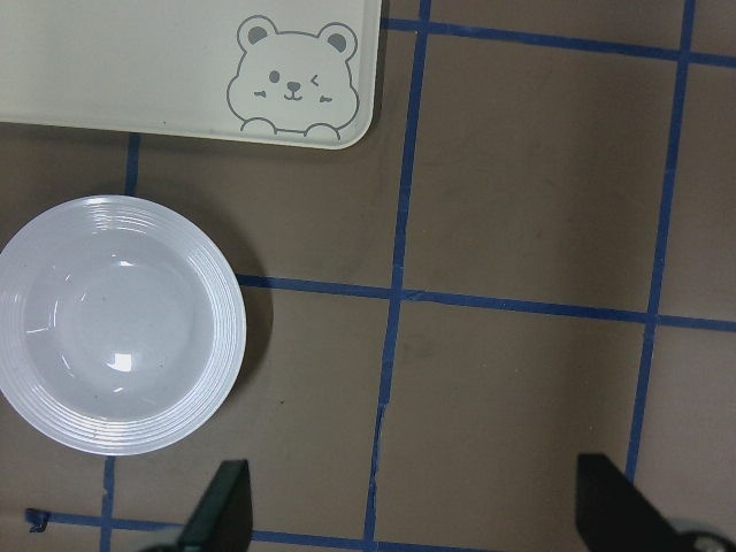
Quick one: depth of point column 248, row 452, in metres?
0.500
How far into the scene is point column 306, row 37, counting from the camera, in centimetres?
47.2
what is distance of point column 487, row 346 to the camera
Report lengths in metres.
0.498
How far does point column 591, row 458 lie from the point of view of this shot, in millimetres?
141
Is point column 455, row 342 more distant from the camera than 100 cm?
No
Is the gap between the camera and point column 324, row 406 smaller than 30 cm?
No
